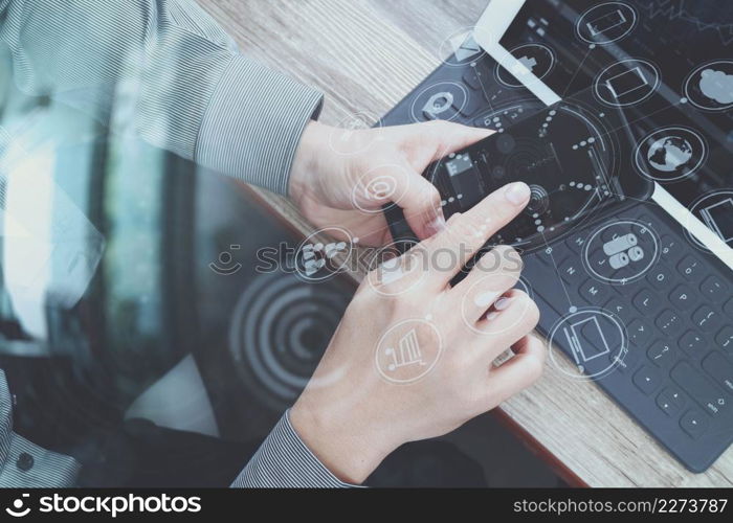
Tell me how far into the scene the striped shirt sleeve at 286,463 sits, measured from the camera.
about 16 inches
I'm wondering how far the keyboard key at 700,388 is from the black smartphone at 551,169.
about 6 inches
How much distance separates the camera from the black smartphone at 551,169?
about 16 inches
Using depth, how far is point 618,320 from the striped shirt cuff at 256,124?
about 9 inches
